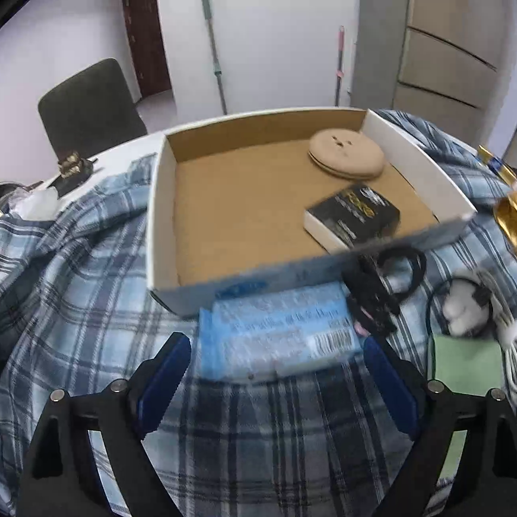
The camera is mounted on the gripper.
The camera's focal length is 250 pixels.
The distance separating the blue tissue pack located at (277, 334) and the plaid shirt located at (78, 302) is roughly 6.5 inches.
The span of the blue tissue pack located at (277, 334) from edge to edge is 1.7 inches.
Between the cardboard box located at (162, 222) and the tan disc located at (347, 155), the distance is 7.1 inches.
